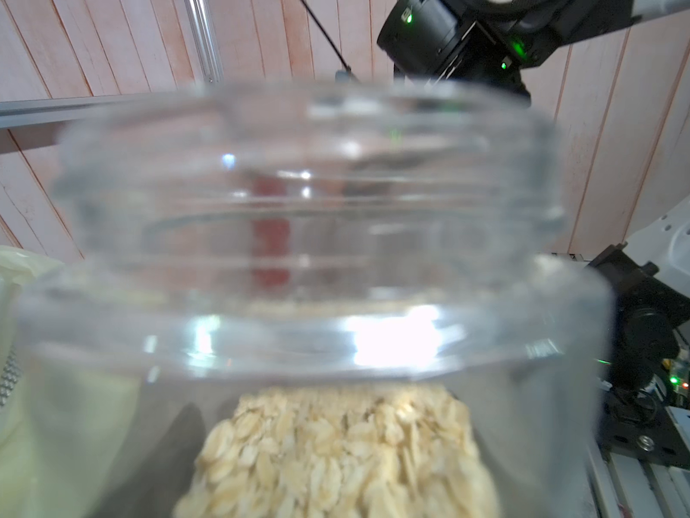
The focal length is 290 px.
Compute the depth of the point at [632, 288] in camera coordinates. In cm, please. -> Approximately 31.5 centimetres
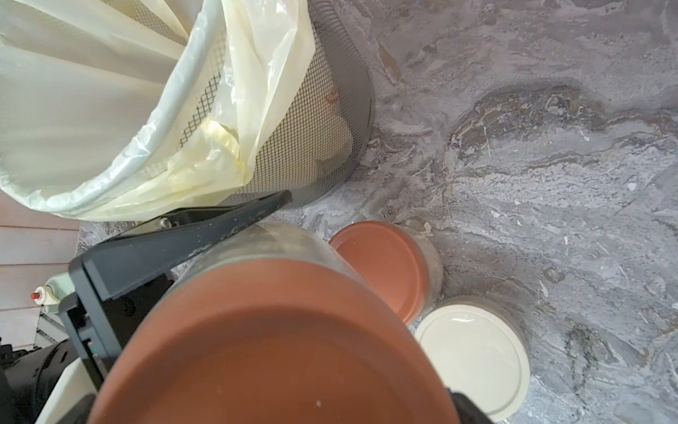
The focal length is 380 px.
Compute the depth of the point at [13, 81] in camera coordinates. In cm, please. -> Approximately 26.6 centimetres
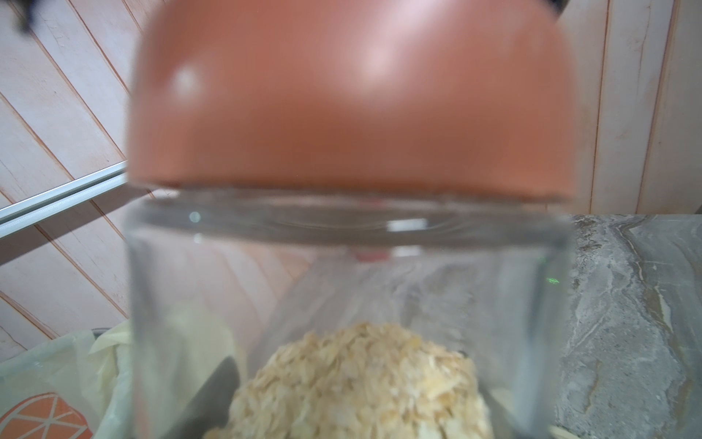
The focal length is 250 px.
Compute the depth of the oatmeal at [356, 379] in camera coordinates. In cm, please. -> Approximately 6.8 centimetres
